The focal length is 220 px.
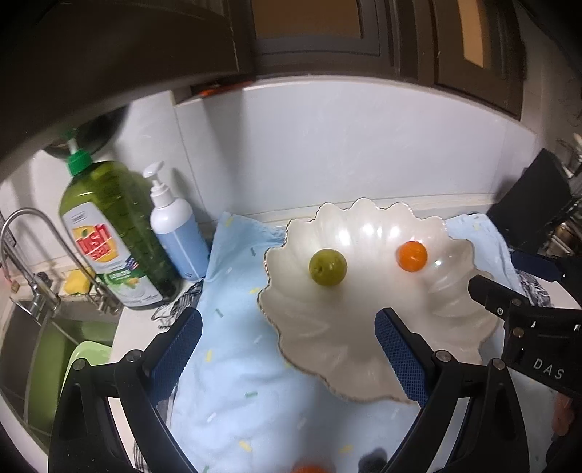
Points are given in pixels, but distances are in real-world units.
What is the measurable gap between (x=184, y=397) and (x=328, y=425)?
15.9 cm

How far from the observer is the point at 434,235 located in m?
0.277

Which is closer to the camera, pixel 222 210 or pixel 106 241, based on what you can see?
pixel 106 241

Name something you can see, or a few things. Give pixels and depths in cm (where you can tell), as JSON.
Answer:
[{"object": "green fruit", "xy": [327, 267], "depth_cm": 26.3}, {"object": "faucet", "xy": [46, 294]}, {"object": "white-and-blue pump bottle", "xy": [178, 232], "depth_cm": 25.4}, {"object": "green dish-soap bottle", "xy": [109, 232], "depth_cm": 19.2}]

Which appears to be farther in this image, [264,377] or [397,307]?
[397,307]

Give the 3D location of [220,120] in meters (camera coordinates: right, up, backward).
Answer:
(-0.082, 0.154, -0.233)

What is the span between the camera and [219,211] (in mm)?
324

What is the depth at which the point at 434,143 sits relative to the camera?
0.271 metres

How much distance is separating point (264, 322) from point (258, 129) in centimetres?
23.9

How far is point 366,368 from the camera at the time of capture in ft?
0.644

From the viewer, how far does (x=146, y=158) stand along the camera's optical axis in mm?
246

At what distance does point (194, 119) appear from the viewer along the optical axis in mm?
226

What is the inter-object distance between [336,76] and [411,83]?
0.144 meters

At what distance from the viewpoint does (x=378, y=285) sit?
28.2 centimetres

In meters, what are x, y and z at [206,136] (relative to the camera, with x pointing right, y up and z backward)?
(-0.103, 0.140, -0.244)

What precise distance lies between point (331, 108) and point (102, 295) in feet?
1.504

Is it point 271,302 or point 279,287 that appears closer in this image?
point 271,302

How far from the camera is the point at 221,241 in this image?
0.316 metres
